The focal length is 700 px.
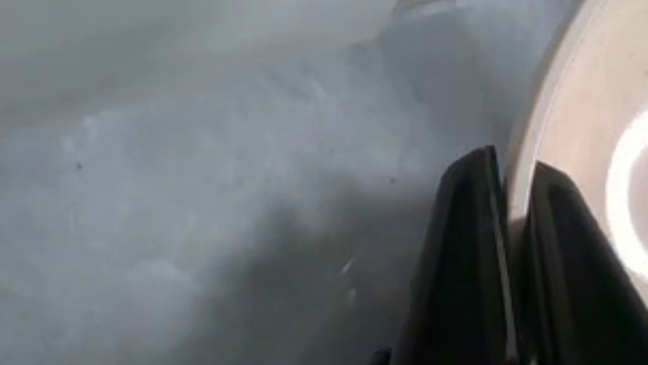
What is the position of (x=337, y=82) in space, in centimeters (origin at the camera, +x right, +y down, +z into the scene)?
(1.7, -10.1, 71.9)

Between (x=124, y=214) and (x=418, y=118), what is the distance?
0.30 metres

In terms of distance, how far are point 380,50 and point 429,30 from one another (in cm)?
5.9

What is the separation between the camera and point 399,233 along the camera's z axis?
716 mm

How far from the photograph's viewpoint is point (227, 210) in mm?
689

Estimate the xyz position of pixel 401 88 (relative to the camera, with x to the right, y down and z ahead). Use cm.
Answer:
(8.3, -9.8, 72.9)

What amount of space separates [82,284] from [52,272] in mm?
27

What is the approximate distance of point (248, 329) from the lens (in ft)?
2.26

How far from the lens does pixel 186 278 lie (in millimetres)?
680

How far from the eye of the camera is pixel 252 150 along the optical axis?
2.284 feet

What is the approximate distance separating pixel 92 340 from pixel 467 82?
1.466 ft

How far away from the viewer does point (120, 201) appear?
672 millimetres

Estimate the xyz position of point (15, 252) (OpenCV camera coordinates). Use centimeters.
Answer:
(-26.2, 6.2, 65.7)

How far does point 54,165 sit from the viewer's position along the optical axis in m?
0.66

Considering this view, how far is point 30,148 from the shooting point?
65.8cm

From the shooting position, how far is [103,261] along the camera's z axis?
2.194ft

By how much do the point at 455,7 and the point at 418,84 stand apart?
0.10 metres

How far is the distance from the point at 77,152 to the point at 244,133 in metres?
0.14
